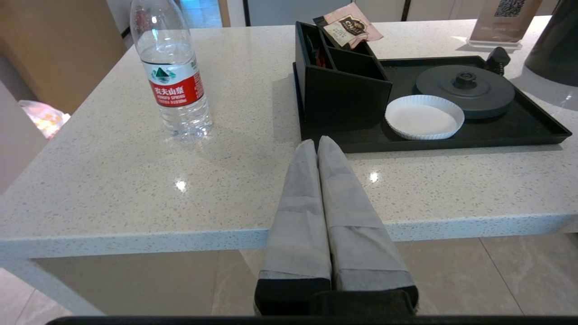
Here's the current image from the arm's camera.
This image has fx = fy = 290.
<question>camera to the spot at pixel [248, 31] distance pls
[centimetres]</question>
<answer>71.8 centimetres</answer>
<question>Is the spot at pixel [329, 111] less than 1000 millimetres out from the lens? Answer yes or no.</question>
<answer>yes</answer>
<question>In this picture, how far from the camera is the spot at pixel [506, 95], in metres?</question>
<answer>0.431 metres</answer>
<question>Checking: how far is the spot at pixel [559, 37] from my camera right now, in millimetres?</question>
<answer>489 millimetres</answer>
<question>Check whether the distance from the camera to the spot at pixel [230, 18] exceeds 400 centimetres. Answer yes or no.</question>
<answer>no</answer>
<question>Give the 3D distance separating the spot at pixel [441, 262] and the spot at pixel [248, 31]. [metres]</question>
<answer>1.130 metres</answer>
